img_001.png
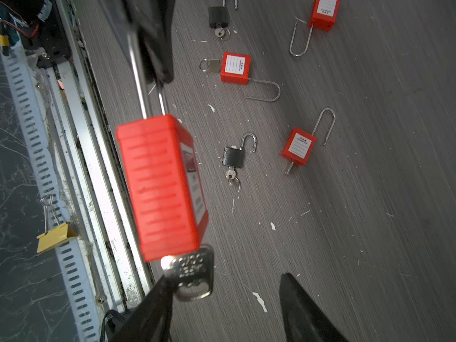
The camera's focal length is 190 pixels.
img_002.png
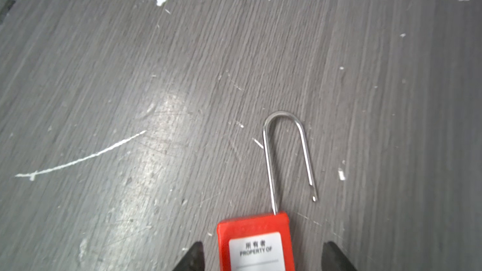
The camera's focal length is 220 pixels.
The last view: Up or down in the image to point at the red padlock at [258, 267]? down
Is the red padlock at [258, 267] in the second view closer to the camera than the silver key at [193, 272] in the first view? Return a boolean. false
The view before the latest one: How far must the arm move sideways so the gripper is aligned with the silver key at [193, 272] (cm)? 1.4 cm left
